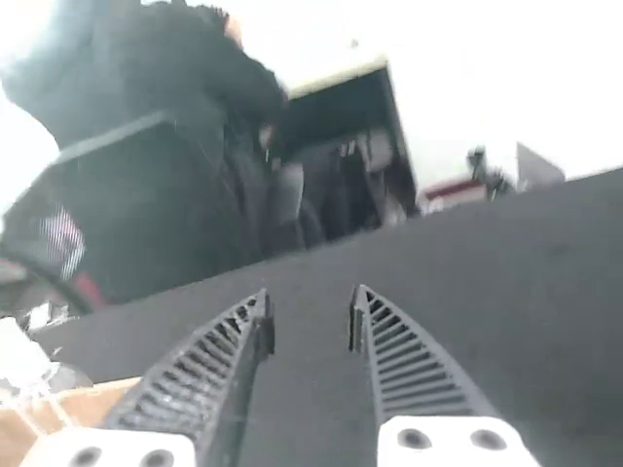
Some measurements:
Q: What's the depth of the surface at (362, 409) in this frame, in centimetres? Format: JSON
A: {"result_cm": 29.1}
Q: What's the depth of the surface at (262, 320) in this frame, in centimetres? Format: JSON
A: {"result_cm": 11.6}
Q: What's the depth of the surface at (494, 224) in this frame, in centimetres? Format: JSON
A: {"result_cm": 38.3}
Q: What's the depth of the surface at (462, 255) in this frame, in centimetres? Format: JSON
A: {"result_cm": 36.8}
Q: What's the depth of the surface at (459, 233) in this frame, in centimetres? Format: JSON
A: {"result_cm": 39.0}
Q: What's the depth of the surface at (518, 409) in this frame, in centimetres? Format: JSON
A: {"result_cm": 25.5}
